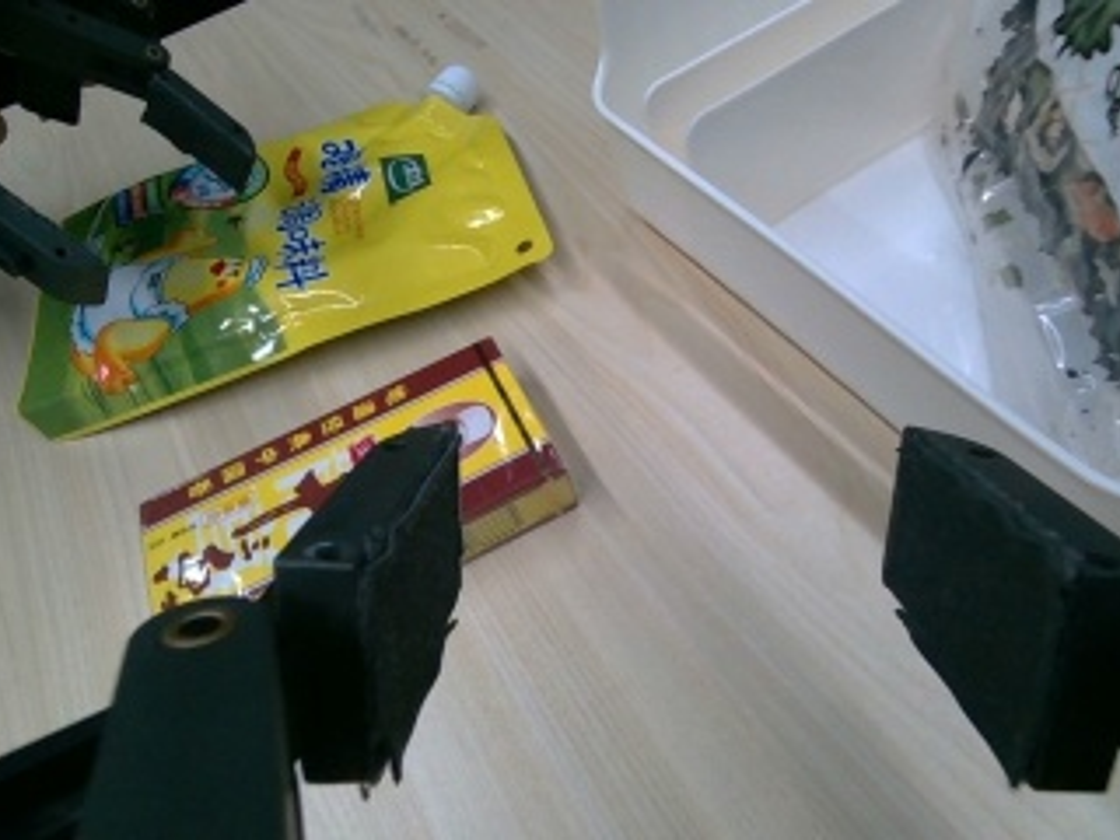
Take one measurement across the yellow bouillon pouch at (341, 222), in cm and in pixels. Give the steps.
Actual span: about 20.0 cm
Endpoints: (36, 338), (514, 158)
Span in pixels = sqrt((514 - 36)^2 + (338 - 158)^2) = 511 px
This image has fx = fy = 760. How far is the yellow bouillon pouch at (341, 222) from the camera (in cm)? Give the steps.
Depth = focal length * actual span / span in pixels = 760 * 20.0 / 511 = 29.7 cm
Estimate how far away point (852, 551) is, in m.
0.213
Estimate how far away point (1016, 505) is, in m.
0.077
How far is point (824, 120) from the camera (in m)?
0.262
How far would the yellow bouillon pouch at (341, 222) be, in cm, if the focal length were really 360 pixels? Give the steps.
Depth = focal length * actual span / span in pixels = 360 * 20.0 / 511 = 14.1 cm
